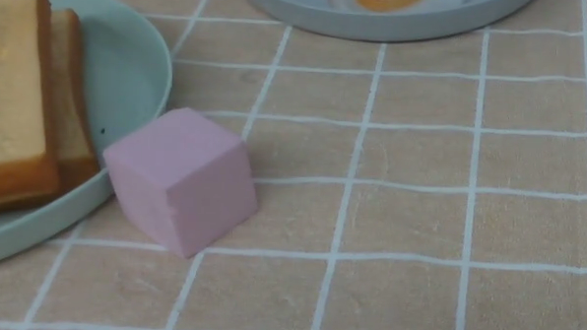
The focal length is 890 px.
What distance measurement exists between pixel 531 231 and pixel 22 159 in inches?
7.06

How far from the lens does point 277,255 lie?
12.88 inches

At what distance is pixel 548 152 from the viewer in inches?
13.99

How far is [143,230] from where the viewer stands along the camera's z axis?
13.49 inches

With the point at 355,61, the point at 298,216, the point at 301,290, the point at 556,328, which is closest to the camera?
the point at 556,328

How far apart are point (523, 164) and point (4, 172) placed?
190 millimetres

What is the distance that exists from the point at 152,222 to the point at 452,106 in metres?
0.138

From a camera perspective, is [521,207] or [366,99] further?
[366,99]

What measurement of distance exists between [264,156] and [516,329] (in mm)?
134

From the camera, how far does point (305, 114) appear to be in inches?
15.44

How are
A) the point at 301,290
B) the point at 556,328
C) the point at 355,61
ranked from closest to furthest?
1. the point at 556,328
2. the point at 301,290
3. the point at 355,61

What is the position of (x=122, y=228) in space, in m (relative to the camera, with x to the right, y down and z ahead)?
(-0.063, 0.024, 0.348)

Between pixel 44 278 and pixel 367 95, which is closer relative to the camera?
pixel 44 278

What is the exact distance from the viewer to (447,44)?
42.5 centimetres

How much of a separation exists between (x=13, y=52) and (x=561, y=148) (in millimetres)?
216

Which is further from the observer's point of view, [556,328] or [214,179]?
[214,179]

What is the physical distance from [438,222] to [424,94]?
8.5 centimetres

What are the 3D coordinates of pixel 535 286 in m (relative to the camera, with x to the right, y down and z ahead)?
(0.083, 0.042, 0.300)

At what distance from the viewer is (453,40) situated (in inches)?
16.83

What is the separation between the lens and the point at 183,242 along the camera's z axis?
0.327 meters

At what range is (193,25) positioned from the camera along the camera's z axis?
0.461m

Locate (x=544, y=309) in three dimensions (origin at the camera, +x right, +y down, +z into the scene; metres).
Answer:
(0.084, 0.049, 0.290)

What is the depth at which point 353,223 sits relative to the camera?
0.335 meters
